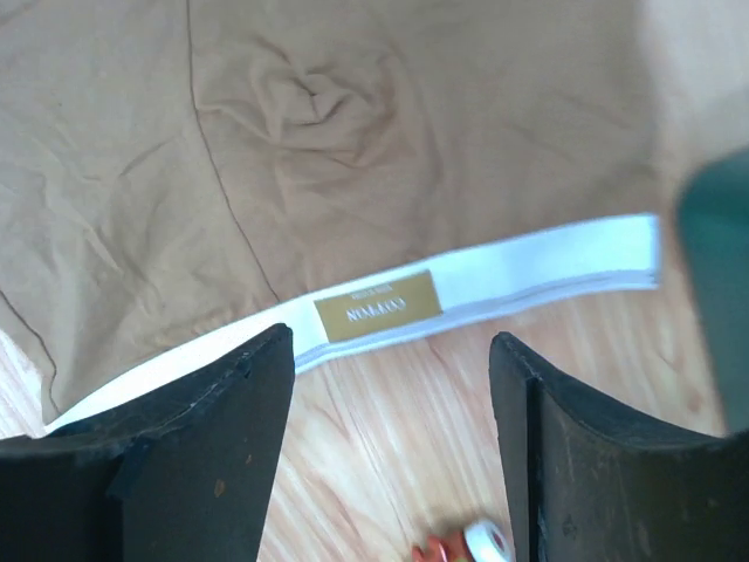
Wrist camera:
Prompt: The tan-brown underwear is to the right of the end effector, true? True or false?
Response: false

Prompt: From the tips of the fingers, how far forward along the approach axis is the tan-brown underwear, in centimeters?
Response: Measured along the approach axis, the fingertips are short of the tan-brown underwear by 8.9 cm.

